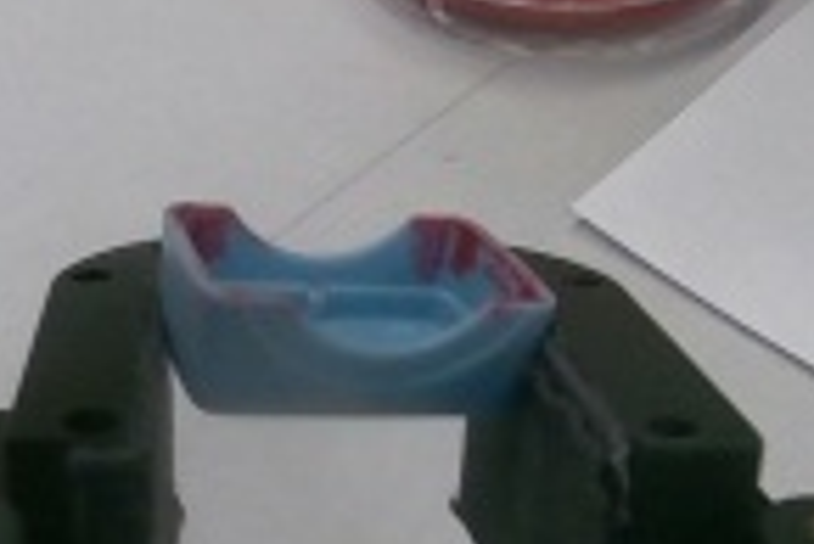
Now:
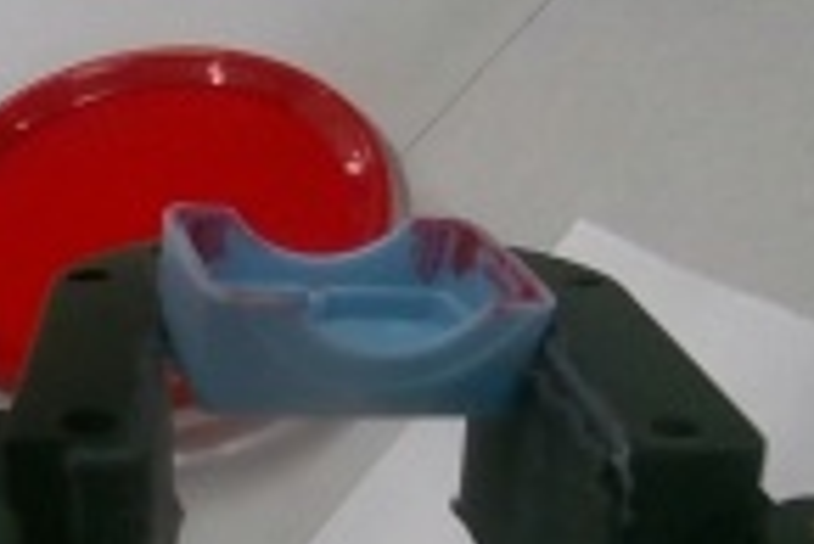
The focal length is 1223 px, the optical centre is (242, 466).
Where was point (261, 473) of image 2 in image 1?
[648, 68]
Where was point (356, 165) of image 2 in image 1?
out of view
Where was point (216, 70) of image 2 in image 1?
out of view
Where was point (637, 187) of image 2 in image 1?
out of view
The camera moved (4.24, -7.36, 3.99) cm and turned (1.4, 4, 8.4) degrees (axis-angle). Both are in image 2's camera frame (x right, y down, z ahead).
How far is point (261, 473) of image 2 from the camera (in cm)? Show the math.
Match in image 1: (648, 68)
Lens distortion: small
With the camera's turn undone = (648, 68) rotated by (-1.4, -4, -8.4) degrees = (495, 60)
Disparity in y = 60 − 473 = -413 px
Pixels from centre = 60 − 466 = -406 px
Depth = (focal length × move down − pixels from centre × move ahead) ÷ disparity = (1223 × (-7.36) − (-406) × 3.99) ÷ (-413) = (-9001.28 − (-1619.94)) ÷ (-413) = -7381.34 ÷ (-413) = 17.9 cm
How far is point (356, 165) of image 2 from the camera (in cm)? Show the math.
Match in image 1: out of view, so can't triangulate
Estimated depth ≈ 19.1 cm
